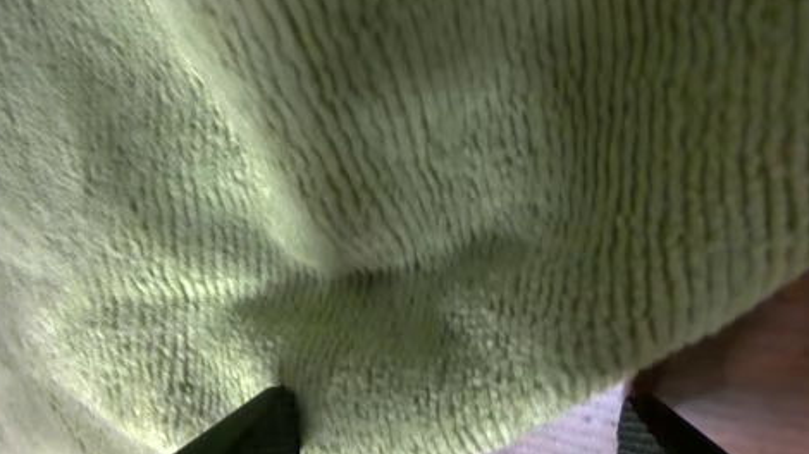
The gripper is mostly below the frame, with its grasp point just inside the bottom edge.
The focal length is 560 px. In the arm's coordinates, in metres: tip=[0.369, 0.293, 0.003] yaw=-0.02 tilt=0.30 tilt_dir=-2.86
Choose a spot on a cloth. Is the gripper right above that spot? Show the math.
Cloth: at (393, 165)
Going straight down, the gripper lands at: (453, 434)
Error right in the picture ≈ -0.010 m
Error up in the picture ≈ 0.046 m
Picture right, in the arm's axes = (cos(yaw), sin(yaw)) = (cos(-0.02), sin(-0.02)) = (1.000, -0.020)
Picture up, in the arm's axes = (-sin(yaw), cos(yaw)) = (0.020, 1.000)
Move = error right × picture right + error up × picture up = -0.010 × (1.000, -0.020) + 0.046 × (0.020, 1.000) = (-0.009, 0.046) m
Target = tip + move = (0.369, 0.293) + (-0.009, 0.046) = (0.360, 0.339) m
Distance to move = √((-0.009)² + 0.046²) = 0.047 m
Lined up (within 0.02 m)? 0.047 ≥ 0.02, so no
